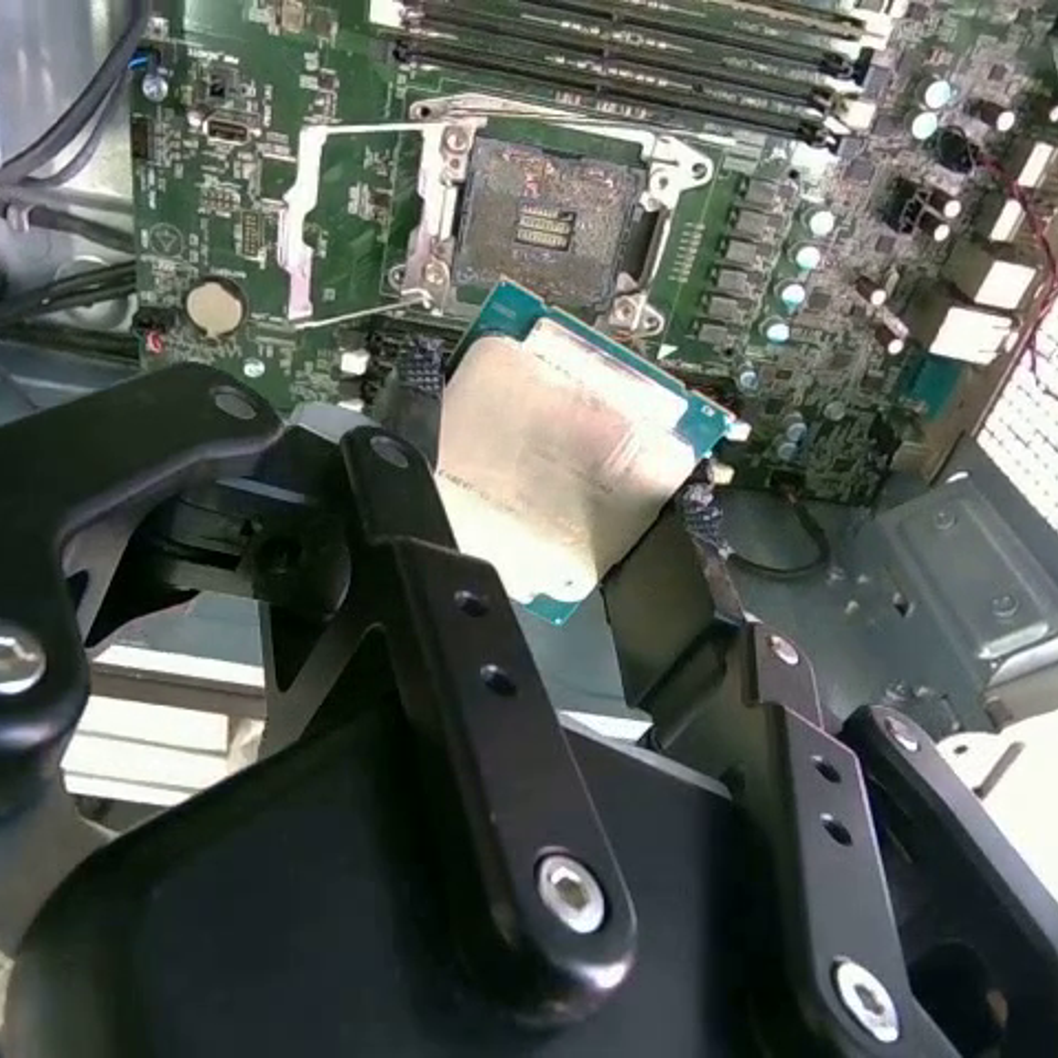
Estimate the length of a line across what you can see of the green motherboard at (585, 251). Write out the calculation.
Actual span ≈ 28.7 cm
Edges: (142, 251), (951, 251)
Apparent span = 951 - 142 = 809 px
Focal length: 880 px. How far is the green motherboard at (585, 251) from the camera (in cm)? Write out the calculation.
Depth = focal length * actual span / apparent span = 880 * 28.7 / 809 = 31.2 cm
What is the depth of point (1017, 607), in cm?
25.4
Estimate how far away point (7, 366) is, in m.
0.339
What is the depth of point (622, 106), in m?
0.281
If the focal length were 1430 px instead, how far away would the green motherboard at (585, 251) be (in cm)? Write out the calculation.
Depth = focal length * actual span / apparent span = 1430 * 28.7 / 809 = 50.7 cm
